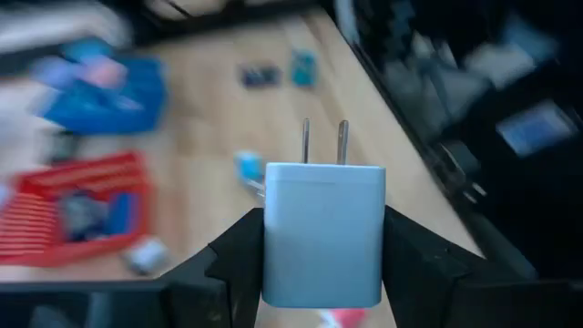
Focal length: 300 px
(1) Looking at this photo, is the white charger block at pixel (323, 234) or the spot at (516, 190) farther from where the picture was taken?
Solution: spot at (516, 190)
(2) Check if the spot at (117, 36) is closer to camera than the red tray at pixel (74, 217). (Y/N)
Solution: N
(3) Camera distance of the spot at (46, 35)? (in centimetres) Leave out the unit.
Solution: 57.0
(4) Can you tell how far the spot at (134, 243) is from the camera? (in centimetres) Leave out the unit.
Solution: 33.0
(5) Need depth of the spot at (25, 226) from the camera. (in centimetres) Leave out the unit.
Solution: 33.4
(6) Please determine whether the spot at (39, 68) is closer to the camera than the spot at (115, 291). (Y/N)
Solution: N
